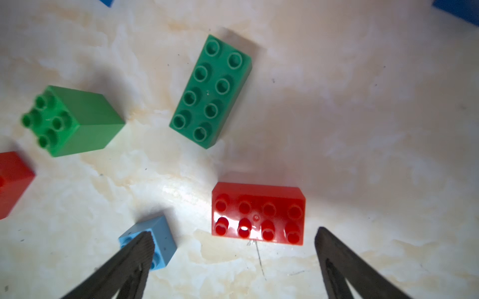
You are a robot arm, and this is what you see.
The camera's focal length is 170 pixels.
fingertip plane to the light blue brick @ (155, 225): 3.0 centimetres.
sideways move to the light blue brick @ (155, 225): 6.4 centimetres left.
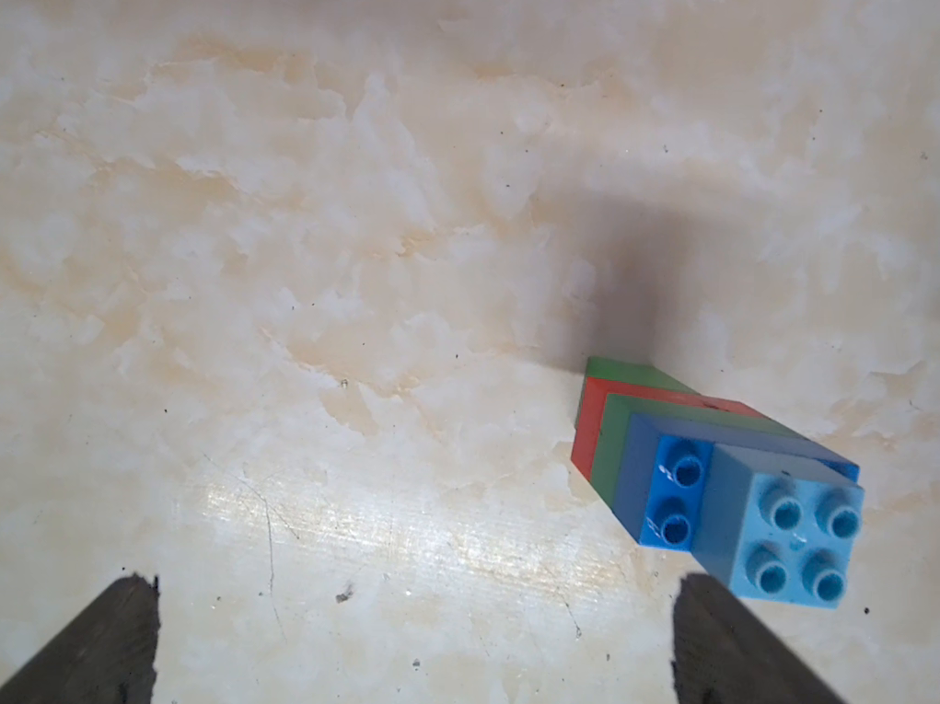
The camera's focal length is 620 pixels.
fingertip plane to the blue toy brick @ (778, 528): 4.9 centimetres.
sideways move to the green block @ (606, 467): 6.7 centimetres right.
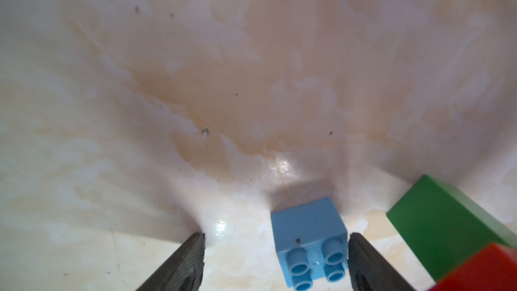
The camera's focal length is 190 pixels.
sideways move to the blue toy brick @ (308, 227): 1.6 centimetres right.
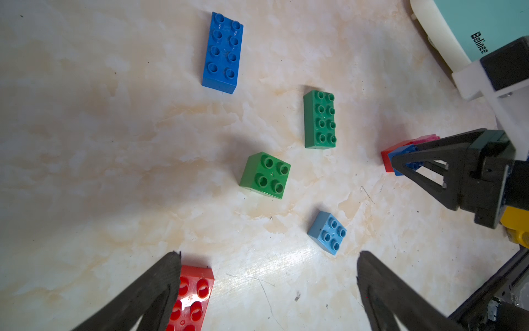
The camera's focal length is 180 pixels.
sideways move to the light blue square brick @ (328, 232): 6.9 centimetres right.
